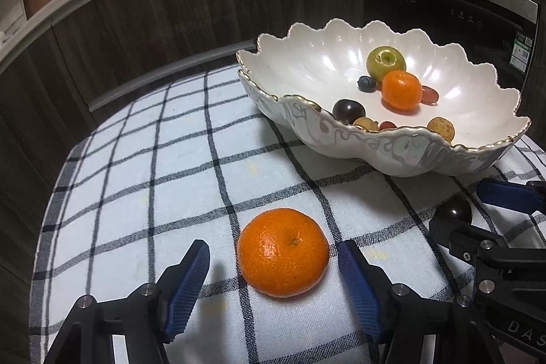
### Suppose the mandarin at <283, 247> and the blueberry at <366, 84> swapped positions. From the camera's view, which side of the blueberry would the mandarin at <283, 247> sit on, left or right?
right

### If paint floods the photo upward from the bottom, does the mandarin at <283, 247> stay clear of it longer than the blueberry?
no

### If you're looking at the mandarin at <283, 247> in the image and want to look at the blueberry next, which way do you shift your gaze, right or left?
right

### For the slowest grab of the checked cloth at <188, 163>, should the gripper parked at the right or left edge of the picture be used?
right

